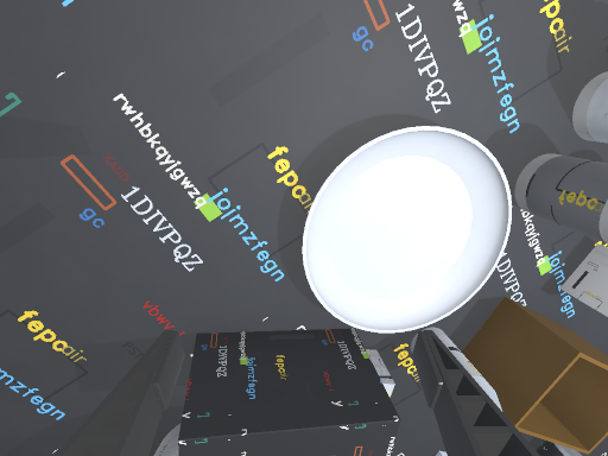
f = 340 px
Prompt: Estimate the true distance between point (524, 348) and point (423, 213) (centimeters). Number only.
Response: 19

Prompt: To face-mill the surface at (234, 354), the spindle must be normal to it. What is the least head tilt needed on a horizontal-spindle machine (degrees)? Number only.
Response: 0

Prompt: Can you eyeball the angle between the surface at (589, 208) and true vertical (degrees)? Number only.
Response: 0

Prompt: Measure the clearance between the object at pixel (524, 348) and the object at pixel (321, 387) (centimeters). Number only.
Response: 14

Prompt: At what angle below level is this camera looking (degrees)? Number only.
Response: 67

